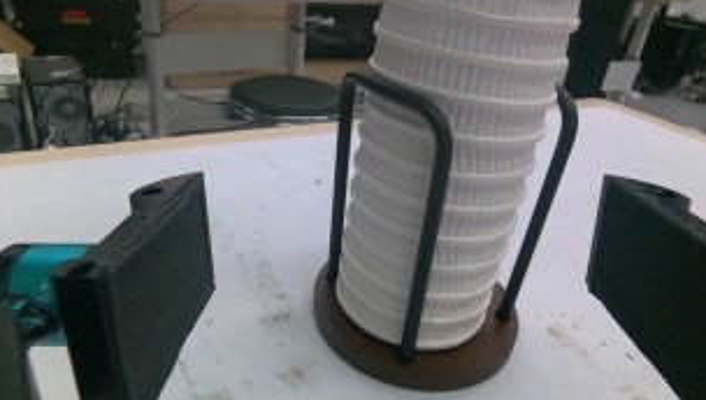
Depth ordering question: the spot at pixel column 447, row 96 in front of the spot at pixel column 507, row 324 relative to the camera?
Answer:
Yes.
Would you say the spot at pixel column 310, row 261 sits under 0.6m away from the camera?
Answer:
Yes.
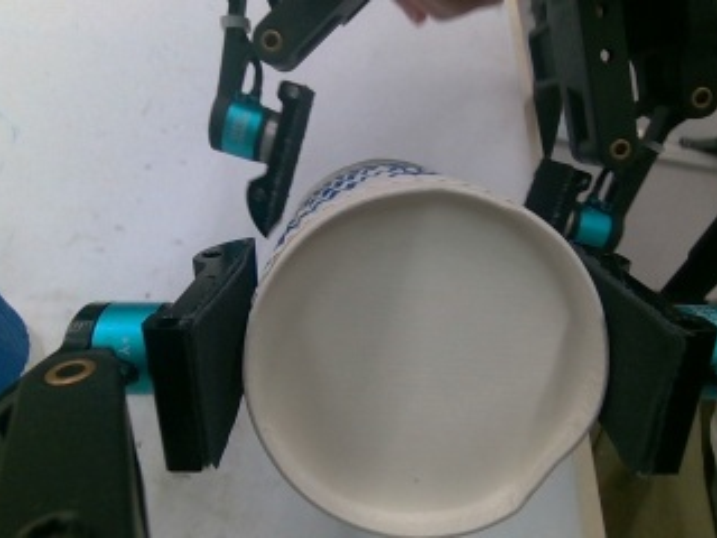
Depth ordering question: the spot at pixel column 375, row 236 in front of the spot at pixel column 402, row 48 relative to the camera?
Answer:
Yes.
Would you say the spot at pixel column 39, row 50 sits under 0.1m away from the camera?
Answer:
No.
